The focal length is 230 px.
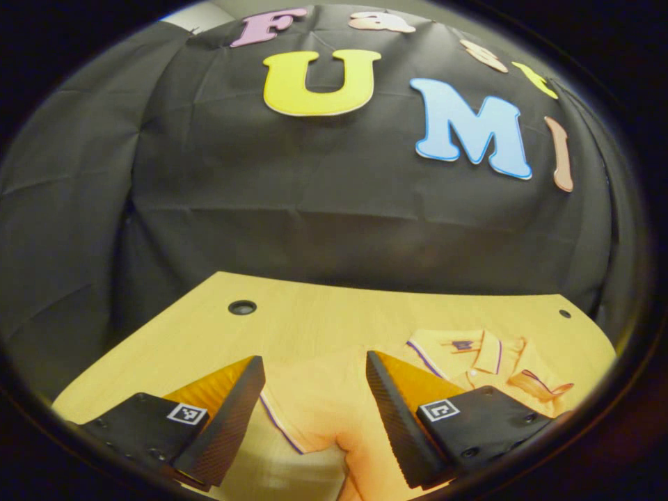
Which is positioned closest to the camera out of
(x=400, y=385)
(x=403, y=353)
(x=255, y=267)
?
(x=400, y=385)

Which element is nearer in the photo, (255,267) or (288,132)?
(288,132)

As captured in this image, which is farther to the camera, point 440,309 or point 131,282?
point 131,282

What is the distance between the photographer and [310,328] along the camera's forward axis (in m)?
0.363

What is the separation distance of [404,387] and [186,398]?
0.111 meters

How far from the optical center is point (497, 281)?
0.529m

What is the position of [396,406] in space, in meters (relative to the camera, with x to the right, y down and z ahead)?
(0.031, 0.079, 0.075)

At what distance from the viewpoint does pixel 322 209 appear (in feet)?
1.786

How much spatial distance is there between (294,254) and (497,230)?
570mm

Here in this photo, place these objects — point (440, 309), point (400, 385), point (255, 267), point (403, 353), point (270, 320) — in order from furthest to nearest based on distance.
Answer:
point (255, 267)
point (440, 309)
point (270, 320)
point (403, 353)
point (400, 385)

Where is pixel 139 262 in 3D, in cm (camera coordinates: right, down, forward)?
(-71.9, 4.5, 59.5)

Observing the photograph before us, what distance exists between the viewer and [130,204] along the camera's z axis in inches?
21.08

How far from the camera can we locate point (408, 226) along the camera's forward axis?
0.530m

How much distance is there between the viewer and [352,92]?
0.478 metres

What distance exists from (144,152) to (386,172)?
2.664 feet

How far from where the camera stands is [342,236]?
553 millimetres

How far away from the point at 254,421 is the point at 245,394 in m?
0.145

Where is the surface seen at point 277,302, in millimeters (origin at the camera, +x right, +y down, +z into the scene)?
(-116, 122, 437)

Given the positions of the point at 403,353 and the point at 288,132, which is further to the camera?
the point at 288,132

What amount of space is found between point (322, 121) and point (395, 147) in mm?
206

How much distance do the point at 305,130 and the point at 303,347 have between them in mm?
564

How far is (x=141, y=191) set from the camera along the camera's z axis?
1.737ft

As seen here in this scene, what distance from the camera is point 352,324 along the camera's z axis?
0.383 metres
